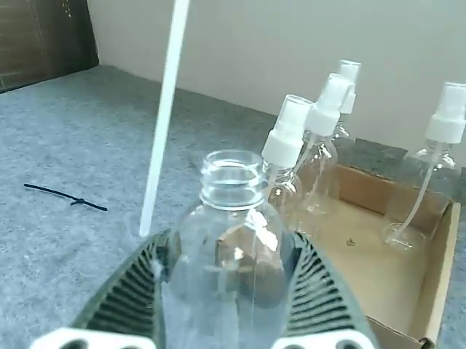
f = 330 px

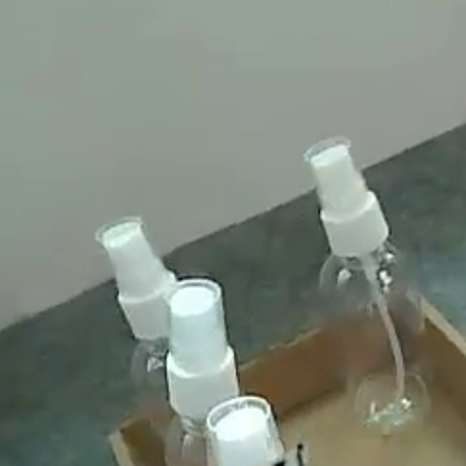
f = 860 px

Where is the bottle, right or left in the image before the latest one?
right
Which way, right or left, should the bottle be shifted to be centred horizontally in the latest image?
left
